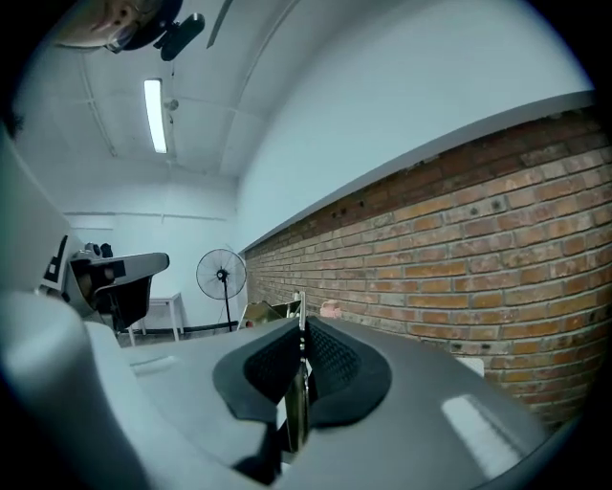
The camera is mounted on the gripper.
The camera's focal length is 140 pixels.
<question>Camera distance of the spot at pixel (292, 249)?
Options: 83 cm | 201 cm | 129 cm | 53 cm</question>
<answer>129 cm</answer>
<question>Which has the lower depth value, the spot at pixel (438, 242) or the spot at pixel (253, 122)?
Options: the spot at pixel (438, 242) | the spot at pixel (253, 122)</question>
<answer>the spot at pixel (438, 242)</answer>
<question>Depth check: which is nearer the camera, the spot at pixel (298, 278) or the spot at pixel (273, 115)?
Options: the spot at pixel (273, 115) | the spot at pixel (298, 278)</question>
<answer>the spot at pixel (298, 278)</answer>
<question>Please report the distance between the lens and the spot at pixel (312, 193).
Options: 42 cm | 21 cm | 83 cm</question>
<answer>83 cm</answer>
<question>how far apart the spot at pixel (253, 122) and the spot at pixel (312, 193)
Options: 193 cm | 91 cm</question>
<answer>193 cm</answer>
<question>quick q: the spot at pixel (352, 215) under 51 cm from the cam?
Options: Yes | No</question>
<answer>No</answer>
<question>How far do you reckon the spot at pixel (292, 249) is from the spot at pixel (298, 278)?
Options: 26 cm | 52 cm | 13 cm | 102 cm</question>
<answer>26 cm</answer>
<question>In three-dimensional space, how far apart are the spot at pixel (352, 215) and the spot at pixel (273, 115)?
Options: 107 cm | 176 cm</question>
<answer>176 cm</answer>
